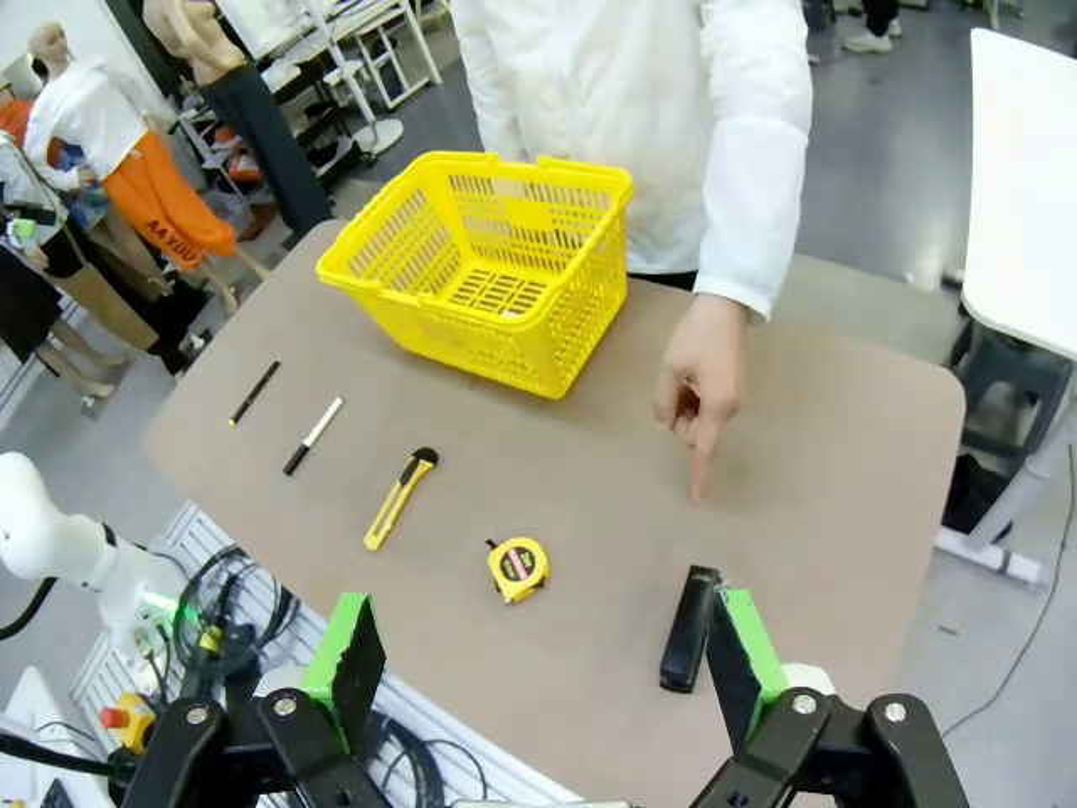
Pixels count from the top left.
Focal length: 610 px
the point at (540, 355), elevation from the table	117 millimeters
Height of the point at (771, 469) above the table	0 millimeters
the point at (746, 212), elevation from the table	238 millimeters
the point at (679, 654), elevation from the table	26 millimeters
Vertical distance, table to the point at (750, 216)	235 millimeters
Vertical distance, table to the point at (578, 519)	0 millimeters
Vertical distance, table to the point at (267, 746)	512 millimeters
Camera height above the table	595 millimeters
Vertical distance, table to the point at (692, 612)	30 millimeters
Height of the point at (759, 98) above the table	300 millimeters
